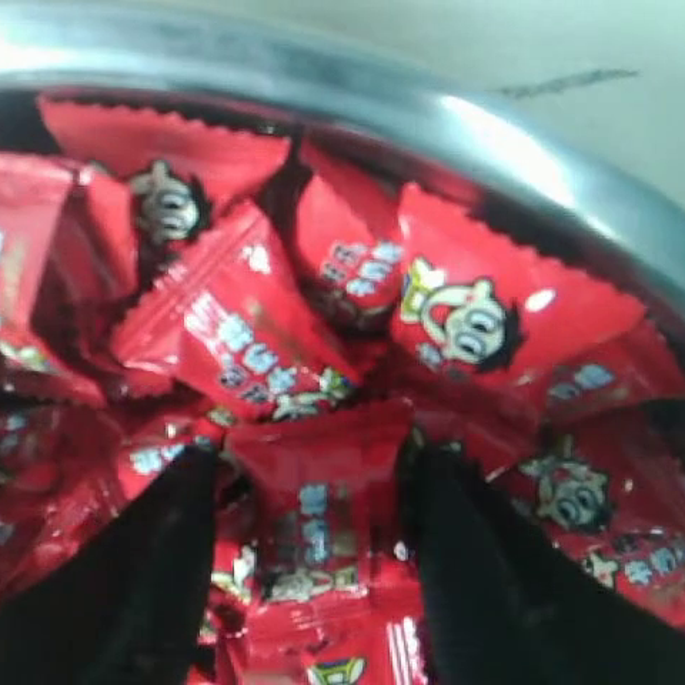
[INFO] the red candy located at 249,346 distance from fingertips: 3.5 centimetres.
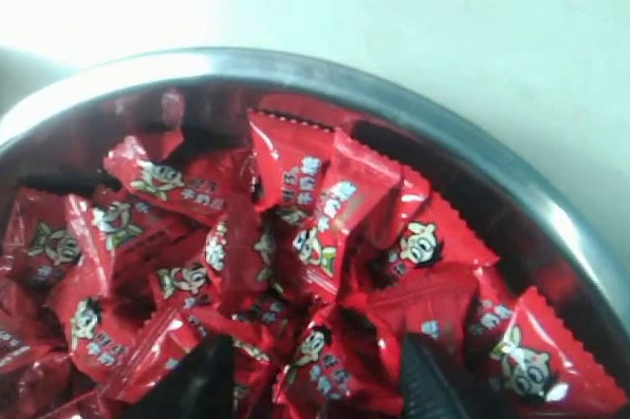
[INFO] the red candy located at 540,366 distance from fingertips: 5.1 centimetres.
